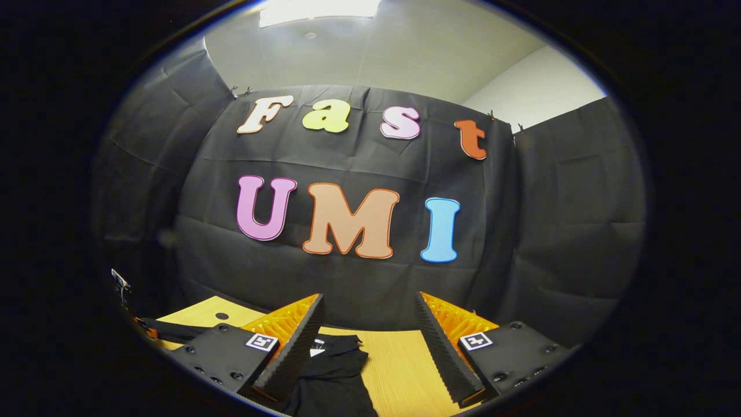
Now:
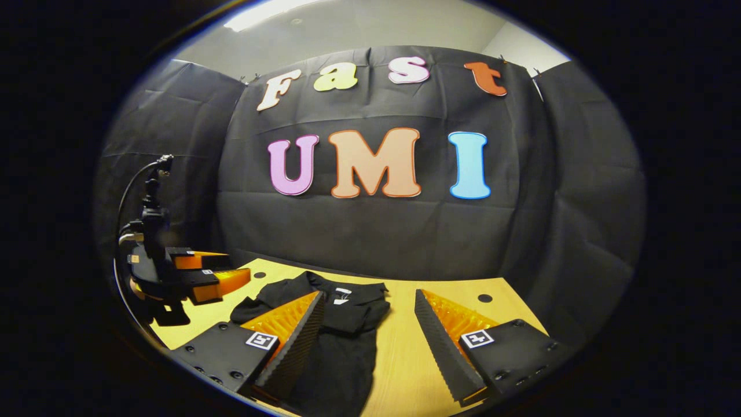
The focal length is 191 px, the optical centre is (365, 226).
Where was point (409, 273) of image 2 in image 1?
[377, 326]
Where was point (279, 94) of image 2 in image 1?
[264, 119]
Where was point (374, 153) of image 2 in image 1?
[352, 212]
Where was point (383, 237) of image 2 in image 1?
[350, 295]
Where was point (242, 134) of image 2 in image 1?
[216, 156]
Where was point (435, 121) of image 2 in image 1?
[416, 185]
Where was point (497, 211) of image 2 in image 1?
[461, 272]
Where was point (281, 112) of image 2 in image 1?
[262, 142]
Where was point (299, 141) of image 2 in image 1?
[274, 182]
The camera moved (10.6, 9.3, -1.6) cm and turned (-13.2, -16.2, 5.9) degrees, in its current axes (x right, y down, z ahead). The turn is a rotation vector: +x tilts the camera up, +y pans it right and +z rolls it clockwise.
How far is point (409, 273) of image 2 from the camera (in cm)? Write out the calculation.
Same point in image 1: (377, 326)
Lens distortion: too large to triangulate
Estimated depth ≈ 83.2 cm
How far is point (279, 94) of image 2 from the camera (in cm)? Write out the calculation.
Same point in image 1: (264, 119)
Lens distortion: too large to triangulate
Estimated depth ≈ 78.3 cm
